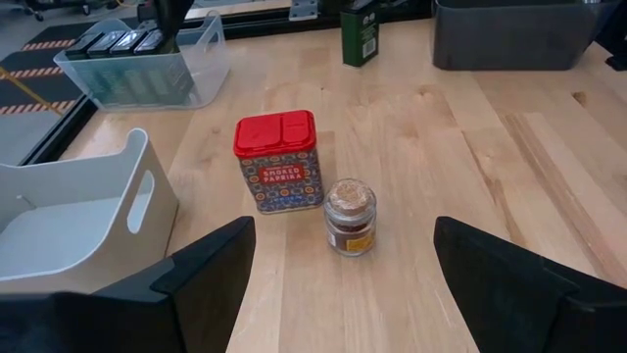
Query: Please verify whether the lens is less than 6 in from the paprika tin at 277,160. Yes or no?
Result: No.
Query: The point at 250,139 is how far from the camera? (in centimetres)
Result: 25.2
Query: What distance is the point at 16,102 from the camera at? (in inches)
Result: 89.0
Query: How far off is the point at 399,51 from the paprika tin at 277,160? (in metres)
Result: 0.328
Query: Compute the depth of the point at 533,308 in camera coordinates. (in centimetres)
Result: 6.5
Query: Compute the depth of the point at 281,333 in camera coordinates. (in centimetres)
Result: 22.7
